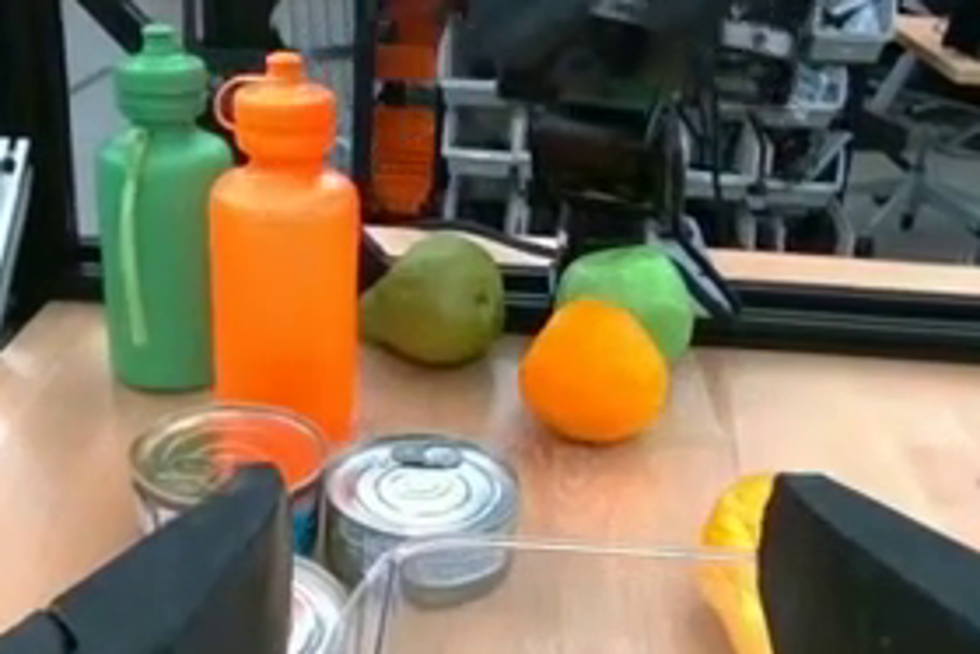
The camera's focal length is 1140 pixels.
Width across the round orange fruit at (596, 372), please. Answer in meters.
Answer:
around 0.071 meters
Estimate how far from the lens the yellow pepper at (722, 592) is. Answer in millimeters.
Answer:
around 440 millimeters
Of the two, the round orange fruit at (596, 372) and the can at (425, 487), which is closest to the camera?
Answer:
the can
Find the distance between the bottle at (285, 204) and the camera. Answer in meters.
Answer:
around 0.526 meters
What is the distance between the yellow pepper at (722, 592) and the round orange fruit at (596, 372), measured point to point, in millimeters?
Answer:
around 154 millimeters
